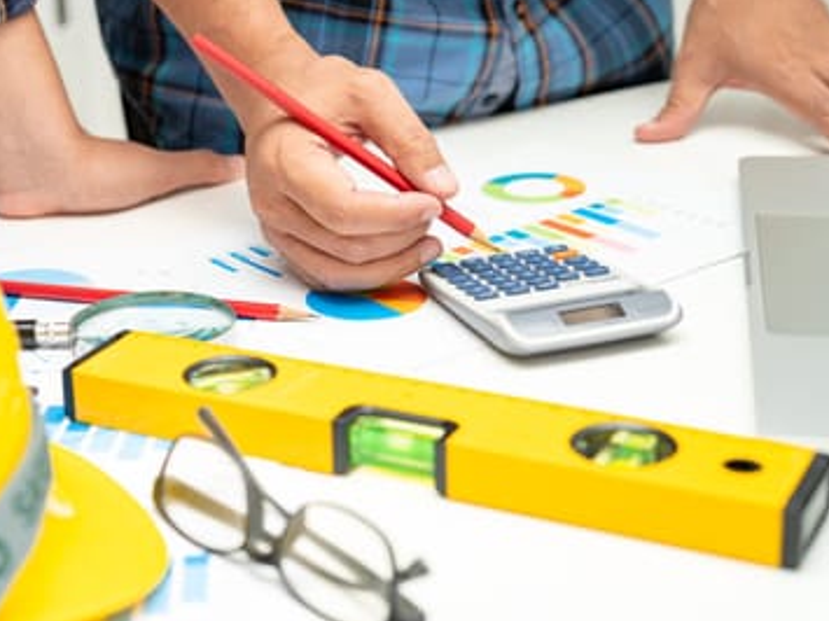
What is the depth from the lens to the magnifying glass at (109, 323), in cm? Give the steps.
Opposite edges: (16, 337), (234, 311)
Real span across the line of sight ≈ 10.9 cm
Span in the image = sqrt((234 - 16)^2 + (337 - 311)^2) = 220 px
Focal length ≈ 1470 px
Depth = focal length * real span / span in the image = 1470 * 10.9 / 220 = 72.8 cm
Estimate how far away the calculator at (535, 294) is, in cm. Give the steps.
Opposite edges: (420, 273), (680, 319)
Real span across the line of sight ≈ 12.4 cm
Span in the image = sqrt((680 - 420)^2 + (319 - 273)^2) = 264 px
Depth = focal length * real span / span in the image = 1470 * 12.4 / 264 = 69.0 cm
